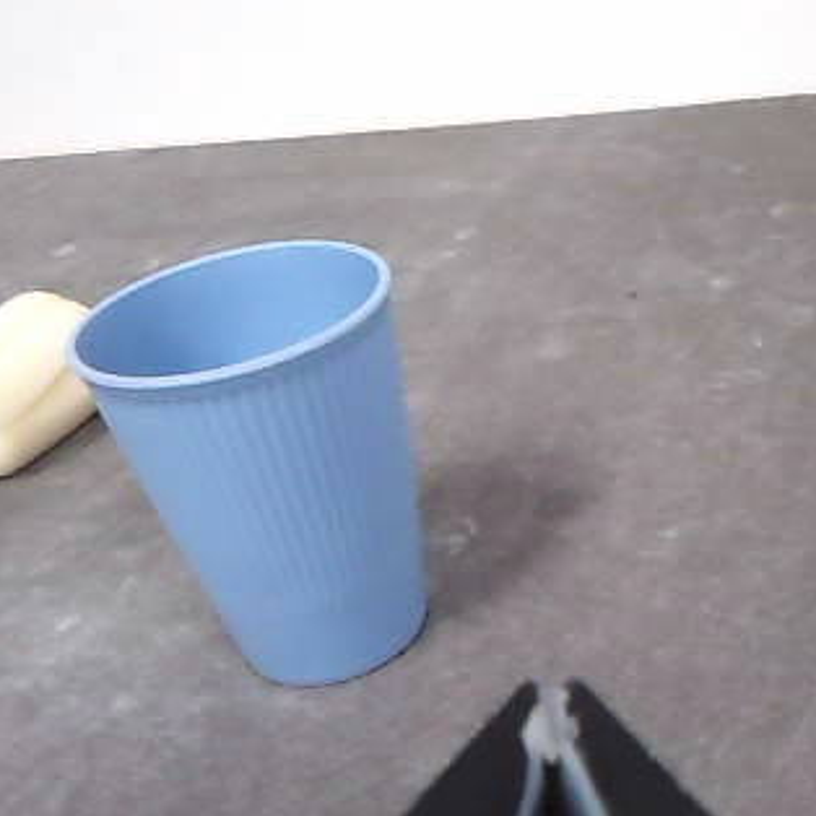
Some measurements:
Operator: Judging by the image, how wide do you think the cup @ 240,370 is (m)? A rough figure will do.
Robot: 0.07
Operator: Can you estimate how long the cup @ 240,370 is (m)? A rough figure will do.
Robot: 0.12
